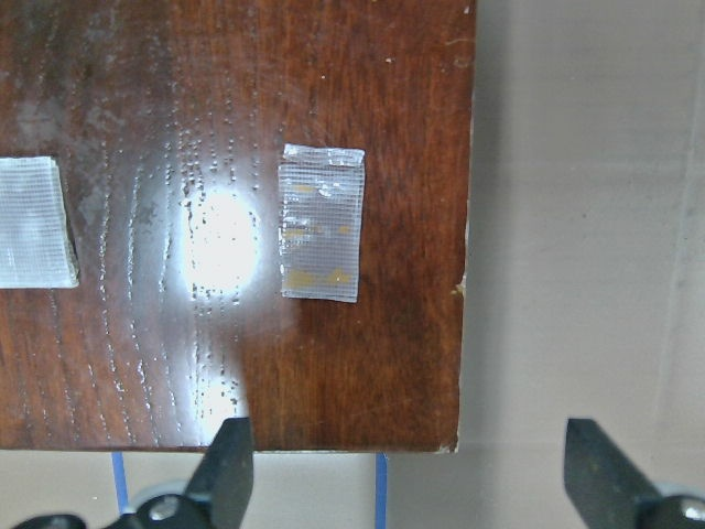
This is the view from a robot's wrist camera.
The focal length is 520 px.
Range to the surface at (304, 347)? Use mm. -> 213 millimeters.
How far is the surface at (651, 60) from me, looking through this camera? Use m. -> 0.376 meters.
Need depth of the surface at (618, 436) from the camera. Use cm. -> 44.8 centimeters.
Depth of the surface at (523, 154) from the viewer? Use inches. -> 15.4 inches.
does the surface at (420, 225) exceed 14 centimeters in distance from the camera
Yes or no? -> Yes.
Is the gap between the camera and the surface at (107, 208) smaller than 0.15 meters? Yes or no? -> No.
